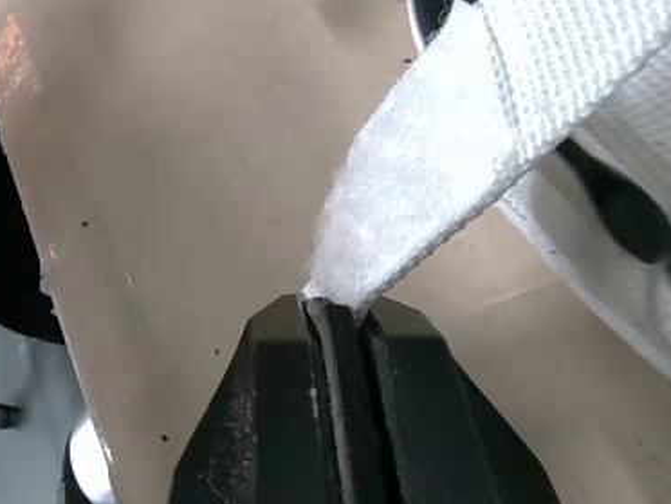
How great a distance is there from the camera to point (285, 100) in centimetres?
16.6

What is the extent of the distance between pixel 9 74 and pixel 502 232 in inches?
7.66

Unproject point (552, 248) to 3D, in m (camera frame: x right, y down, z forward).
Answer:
(0.035, -0.001, 0.116)

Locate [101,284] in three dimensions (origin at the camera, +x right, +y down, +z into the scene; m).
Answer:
(-0.062, 0.009, 0.182)

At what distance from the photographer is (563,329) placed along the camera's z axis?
0.385 feet

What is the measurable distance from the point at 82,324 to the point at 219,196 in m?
0.053

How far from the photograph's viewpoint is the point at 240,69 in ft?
0.583

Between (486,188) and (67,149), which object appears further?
(67,149)

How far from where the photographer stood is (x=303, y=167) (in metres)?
0.158

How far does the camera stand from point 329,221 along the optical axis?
9.8cm

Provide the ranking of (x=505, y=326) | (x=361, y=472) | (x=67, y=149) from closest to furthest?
(x=361, y=472) → (x=505, y=326) → (x=67, y=149)

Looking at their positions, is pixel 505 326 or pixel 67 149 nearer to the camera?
pixel 505 326

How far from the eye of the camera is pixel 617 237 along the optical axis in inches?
4.03

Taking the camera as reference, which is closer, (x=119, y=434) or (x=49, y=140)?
(x=119, y=434)

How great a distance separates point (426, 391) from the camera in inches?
2.71

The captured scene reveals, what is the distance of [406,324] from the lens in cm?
8.1

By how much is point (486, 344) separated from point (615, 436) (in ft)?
0.082

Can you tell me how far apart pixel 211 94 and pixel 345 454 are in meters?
0.136

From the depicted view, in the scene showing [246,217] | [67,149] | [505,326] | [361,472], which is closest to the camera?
[361,472]

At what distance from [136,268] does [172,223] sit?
15mm

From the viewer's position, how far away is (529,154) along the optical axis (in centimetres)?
6.3

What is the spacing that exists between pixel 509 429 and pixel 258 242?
9.7 cm

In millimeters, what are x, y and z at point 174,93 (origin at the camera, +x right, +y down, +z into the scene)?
(-45, -43, 189)
